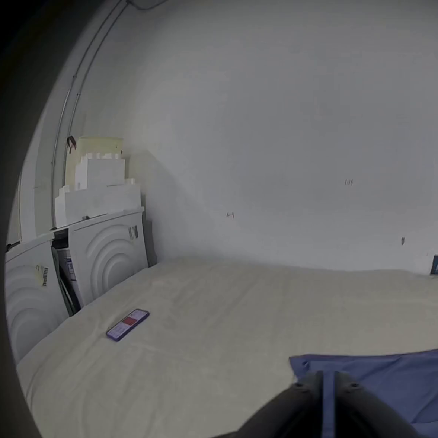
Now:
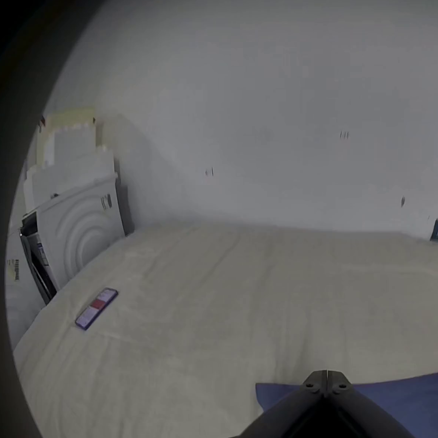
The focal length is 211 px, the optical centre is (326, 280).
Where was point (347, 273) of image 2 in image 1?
[353, 305]
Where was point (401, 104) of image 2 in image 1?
[397, 152]
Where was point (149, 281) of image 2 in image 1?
[179, 306]
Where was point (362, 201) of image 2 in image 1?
[366, 243]
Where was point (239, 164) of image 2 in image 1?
[256, 209]
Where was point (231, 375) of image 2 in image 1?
[256, 381]
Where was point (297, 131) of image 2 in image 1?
[308, 181]
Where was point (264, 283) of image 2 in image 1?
[282, 313]
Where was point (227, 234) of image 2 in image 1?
[246, 271]
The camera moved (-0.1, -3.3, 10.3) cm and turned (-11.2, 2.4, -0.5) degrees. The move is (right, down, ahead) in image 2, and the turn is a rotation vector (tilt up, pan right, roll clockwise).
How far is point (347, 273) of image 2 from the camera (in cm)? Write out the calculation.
In image 1: (353, 305)
Lens distortion: small
With the camera's turn undone = (353, 305) rotated by (11.2, -2.4, 0.5) degrees = (344, 264)
Parallax in y = 264 - 273 = -9 px, too small to triangulate
Depth ≈ 63.9 cm
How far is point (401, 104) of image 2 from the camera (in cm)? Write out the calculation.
In image 1: (397, 152)
Lens distortion: too large to triangulate
Depth ≈ 71.5 cm
